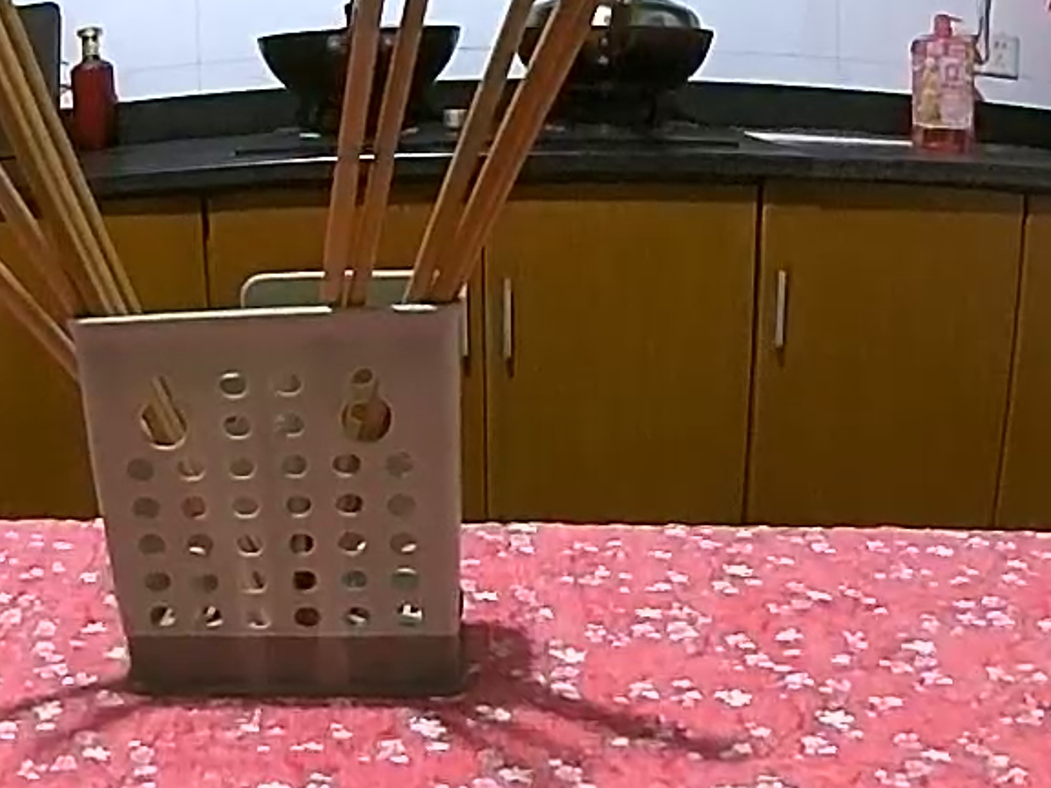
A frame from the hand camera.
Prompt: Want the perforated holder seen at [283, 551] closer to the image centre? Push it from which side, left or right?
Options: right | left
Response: left

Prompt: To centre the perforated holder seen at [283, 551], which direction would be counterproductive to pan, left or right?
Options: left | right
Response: right

